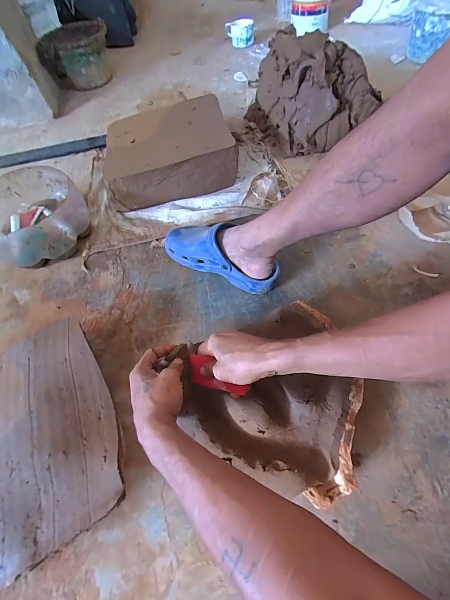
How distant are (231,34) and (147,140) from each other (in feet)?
3.43

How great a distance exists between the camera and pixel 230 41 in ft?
4.15

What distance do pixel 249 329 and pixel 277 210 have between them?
0.22m

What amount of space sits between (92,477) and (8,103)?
1.28 meters

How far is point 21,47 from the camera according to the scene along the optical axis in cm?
97.9

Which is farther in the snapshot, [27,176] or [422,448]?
[27,176]

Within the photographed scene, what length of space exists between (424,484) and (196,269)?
1.756 ft

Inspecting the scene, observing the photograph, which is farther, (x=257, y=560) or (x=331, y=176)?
(x=331, y=176)

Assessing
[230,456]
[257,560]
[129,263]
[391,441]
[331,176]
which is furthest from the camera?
[129,263]

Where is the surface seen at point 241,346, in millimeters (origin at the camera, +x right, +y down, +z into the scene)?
(22, 61, 373)

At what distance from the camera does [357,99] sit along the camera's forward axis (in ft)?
2.32

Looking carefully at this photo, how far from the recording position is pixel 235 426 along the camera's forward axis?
423mm

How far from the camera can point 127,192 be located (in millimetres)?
682

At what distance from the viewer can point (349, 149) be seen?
1.077 ft

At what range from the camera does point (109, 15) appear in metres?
1.41

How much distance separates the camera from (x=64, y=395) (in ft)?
1.48

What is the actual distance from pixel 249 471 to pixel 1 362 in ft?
1.44

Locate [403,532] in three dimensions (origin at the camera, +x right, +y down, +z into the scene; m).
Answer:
(0.245, 0.317, 0.386)

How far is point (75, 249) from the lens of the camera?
69.2cm

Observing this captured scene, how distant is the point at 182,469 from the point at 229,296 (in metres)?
0.37

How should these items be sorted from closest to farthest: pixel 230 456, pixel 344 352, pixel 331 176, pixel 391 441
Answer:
pixel 344 352, pixel 331 176, pixel 230 456, pixel 391 441

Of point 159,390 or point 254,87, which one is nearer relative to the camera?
point 159,390

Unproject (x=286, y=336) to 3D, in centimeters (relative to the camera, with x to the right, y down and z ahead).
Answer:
(10.9, 6.5, 49.6)
